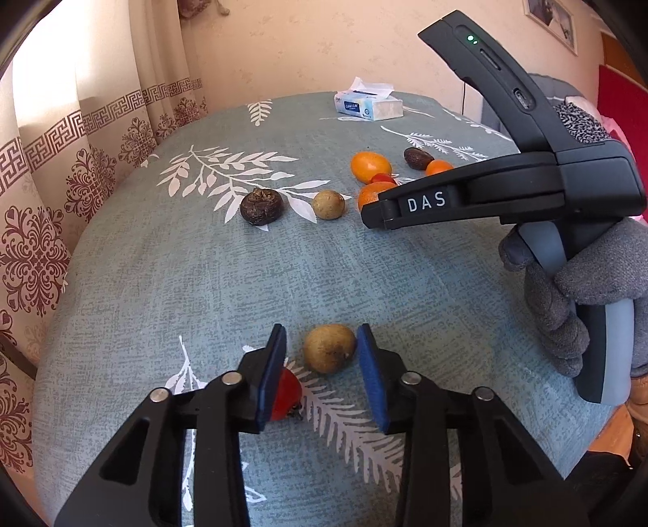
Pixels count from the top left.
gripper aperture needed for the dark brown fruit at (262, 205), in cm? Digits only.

3.9

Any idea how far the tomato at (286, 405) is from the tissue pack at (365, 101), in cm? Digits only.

50.8

